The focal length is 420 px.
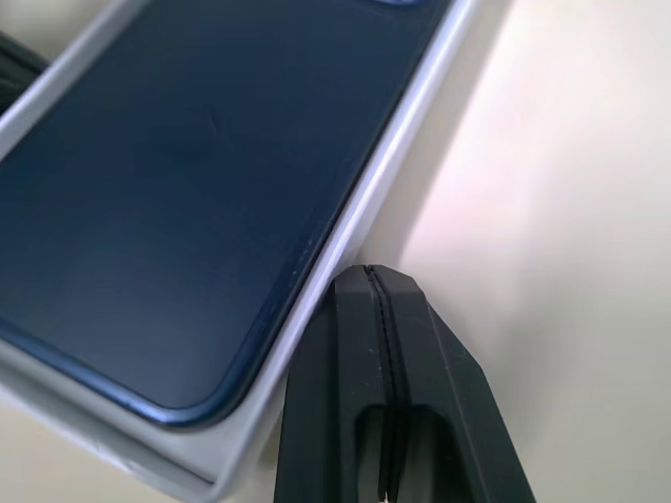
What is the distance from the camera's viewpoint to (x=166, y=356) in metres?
0.080

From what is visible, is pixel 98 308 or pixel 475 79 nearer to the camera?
pixel 98 308

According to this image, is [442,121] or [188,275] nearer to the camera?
[188,275]

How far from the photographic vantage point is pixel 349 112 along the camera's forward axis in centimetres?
9.7

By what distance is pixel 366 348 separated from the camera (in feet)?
0.211

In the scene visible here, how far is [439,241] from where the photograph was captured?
0.346 ft

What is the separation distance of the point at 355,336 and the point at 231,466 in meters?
0.035

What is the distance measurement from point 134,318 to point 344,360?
47 mm

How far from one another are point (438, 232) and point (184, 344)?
0.066m

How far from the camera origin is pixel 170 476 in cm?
7.5

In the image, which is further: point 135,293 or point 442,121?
point 442,121

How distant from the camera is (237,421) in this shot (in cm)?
7.6

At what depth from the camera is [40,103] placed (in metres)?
0.105

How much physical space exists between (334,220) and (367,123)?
2.4 cm

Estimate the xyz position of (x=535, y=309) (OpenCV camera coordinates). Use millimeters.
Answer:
(47, 14, 98)

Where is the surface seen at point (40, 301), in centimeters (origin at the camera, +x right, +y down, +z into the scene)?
(-6.2, 1.1, 8.6)

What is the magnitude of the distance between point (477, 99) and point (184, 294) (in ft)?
0.315

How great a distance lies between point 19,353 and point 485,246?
0.106 meters

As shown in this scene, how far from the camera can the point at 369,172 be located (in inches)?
3.92

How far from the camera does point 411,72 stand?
0.103 m

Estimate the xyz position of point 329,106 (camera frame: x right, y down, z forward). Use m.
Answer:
(-0.001, -0.034, 0.098)
